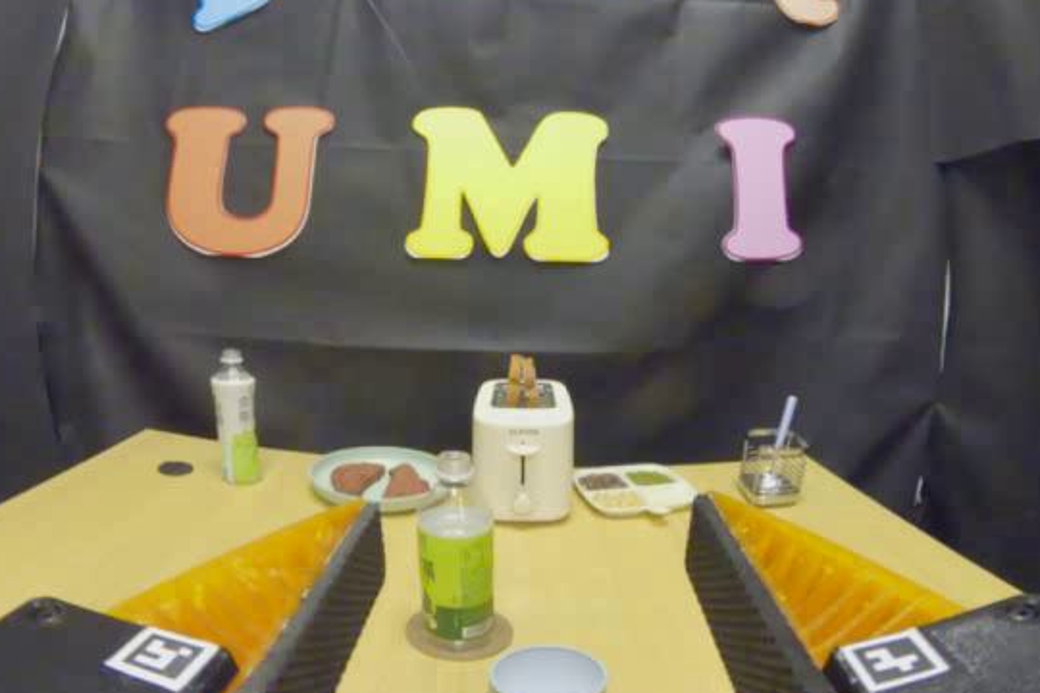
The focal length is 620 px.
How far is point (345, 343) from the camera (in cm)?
98.1
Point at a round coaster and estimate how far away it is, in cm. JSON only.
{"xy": [492, 641], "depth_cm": 40.6}
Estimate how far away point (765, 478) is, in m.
0.764
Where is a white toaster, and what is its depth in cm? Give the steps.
Pixel: (517, 434)
Endpoints: (474, 450), (572, 450)
Apparent span = 572 - 474 = 98 px
Real span ~ 11.5 cm
Depth = focal length * real span / apparent span = 620 * 11.5 / 98 = 72.8 cm
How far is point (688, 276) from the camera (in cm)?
105.5
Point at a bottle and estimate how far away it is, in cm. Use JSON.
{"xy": [234, 385], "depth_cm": 73.4}
